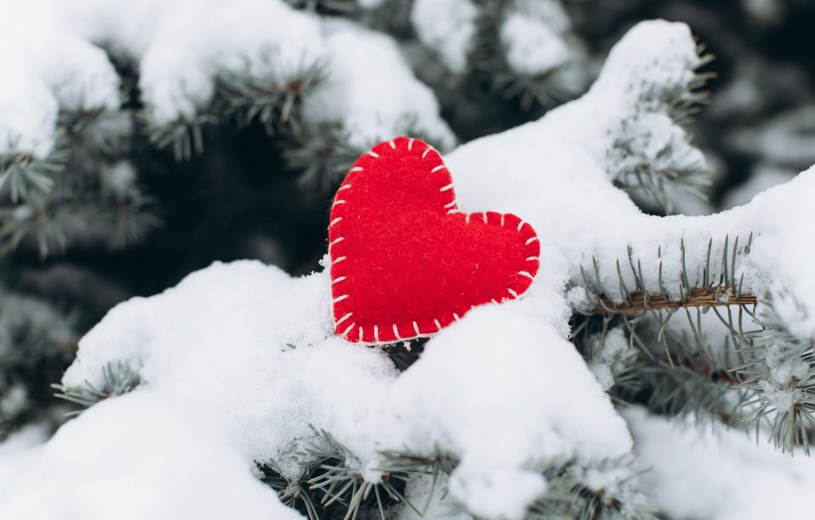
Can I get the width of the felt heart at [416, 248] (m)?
It's about 0.072 m across.
